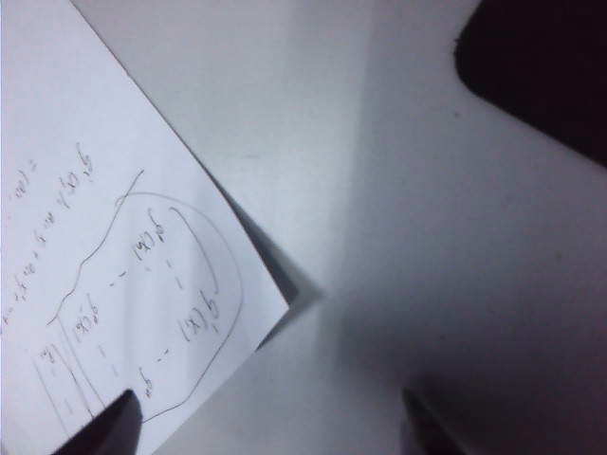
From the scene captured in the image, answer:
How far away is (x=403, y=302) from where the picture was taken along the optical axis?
105mm

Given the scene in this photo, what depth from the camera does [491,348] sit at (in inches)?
3.79

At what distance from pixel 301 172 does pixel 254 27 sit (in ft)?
0.14

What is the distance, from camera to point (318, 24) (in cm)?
10.8

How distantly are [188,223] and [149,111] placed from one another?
0.04 m

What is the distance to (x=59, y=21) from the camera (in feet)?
0.54

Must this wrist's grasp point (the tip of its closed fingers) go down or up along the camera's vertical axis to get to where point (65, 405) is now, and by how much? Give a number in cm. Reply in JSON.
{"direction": "down", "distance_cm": 4.5}

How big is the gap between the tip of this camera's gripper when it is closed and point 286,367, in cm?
3.2

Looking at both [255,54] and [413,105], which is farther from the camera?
[255,54]

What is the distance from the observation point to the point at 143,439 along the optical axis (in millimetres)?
169

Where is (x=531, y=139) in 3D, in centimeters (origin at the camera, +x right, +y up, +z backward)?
(4.4, 1.7, -8.7)

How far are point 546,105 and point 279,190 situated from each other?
0.07 metres

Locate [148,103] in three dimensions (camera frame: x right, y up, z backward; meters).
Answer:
(-0.053, 0.041, -0.144)

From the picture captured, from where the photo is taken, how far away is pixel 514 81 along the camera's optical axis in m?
0.09

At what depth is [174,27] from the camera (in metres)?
0.13

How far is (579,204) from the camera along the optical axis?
8.4 centimetres

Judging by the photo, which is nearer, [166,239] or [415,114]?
[415,114]

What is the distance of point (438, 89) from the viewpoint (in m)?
0.10

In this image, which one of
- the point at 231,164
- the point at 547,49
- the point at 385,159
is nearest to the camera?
the point at 547,49

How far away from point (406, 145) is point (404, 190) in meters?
0.01

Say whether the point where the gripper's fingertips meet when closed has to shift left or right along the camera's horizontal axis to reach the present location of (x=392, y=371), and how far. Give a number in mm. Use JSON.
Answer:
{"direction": "right", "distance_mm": 30}

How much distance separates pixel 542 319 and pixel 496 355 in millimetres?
13

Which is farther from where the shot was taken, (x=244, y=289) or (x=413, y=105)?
(x=244, y=289)

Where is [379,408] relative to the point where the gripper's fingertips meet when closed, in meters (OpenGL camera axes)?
(0.027, -0.010, -0.017)

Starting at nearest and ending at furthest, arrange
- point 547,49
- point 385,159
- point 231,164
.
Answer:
1. point 547,49
2. point 385,159
3. point 231,164

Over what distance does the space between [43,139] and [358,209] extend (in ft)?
0.48

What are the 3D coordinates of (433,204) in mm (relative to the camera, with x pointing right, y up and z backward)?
(29, 5, -99)
